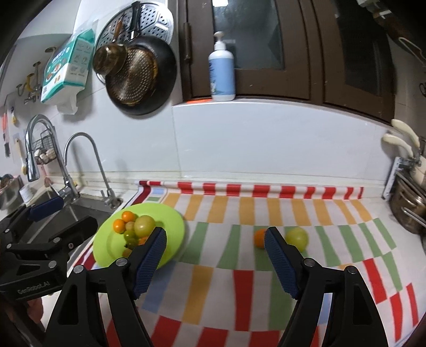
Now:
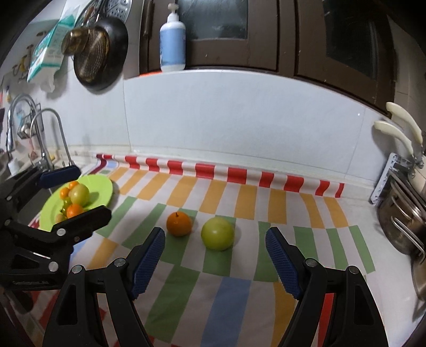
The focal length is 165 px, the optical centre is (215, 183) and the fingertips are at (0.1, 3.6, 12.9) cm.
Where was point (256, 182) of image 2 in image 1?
[301, 196]
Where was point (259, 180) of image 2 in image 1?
[305, 194]
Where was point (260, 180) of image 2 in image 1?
[305, 193]
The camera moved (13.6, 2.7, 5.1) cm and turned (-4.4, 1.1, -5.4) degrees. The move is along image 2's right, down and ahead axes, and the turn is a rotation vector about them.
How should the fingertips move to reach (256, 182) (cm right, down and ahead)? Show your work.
Match in image 1: (301, 196)
Lens distortion: too large to triangulate
Depth ≈ 36.9 cm
Right of the camera ≈ 9.4 cm
Down from the camera ≈ -0.2 cm
From the fingertips = (right, down, depth) − fingertips = (9.4, -0.2, 36.9) − (0.1, 3.6, 12.9) = (9.3, -3.8, 24.0) cm
Between the fingers? no
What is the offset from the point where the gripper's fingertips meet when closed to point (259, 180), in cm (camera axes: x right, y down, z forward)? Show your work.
Match in image 1: (305, 194)
Lens distortion: too large to triangulate
Depth ≈ 36.3 cm
Right of the camera ≈ 10.1 cm
Down from the camera ≈ -0.7 cm
From the fingertips = (right, down, depth) − fingertips = (10.1, -0.7, 36.3) − (0.1, 3.6, 12.9) = (10.0, -4.3, 23.4) cm
Between the fingers? no
